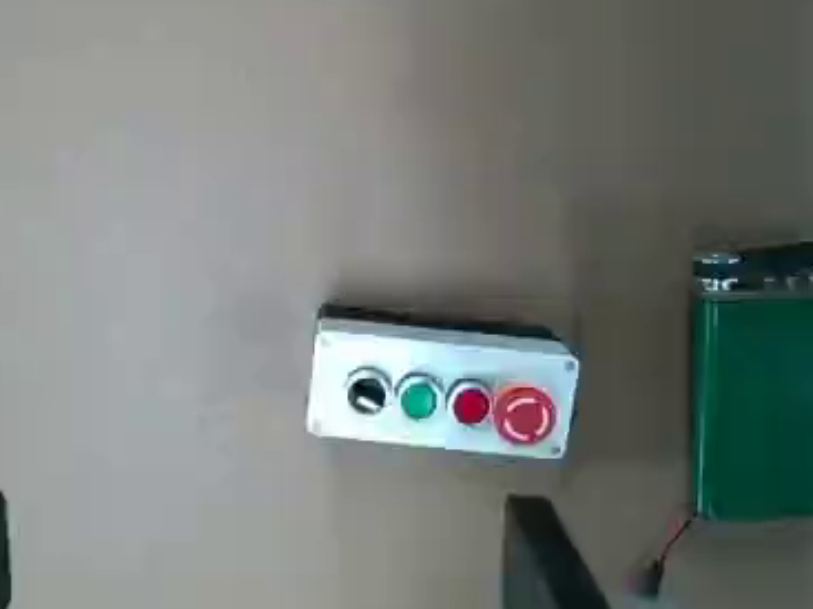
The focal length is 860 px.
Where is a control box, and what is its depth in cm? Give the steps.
Pixel: (488, 390)
Endpoints: (313, 371), (571, 397)
Size in the image = √((571 - 313)² + (397 - 371)²) = 259 px
Physical size ≈ 16.7 cm
Depth = focal length × physical size / size in the image = 860 × 16.7 / 259 = 55.5 cm
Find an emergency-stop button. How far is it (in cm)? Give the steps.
Pixel: (528, 413)
Endpoints: (495, 415), (554, 415)
Size in the image = 554 - 495 = 59 px
Physical size ≈ 3.7 cm
Depth = focal length × physical size / size in the image = 860 × 3.7 / 59 = 53.9 cm
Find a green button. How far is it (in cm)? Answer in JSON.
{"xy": [419, 395], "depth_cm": 54.6}
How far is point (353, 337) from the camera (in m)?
0.552
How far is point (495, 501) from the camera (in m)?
0.639
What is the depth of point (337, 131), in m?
0.594
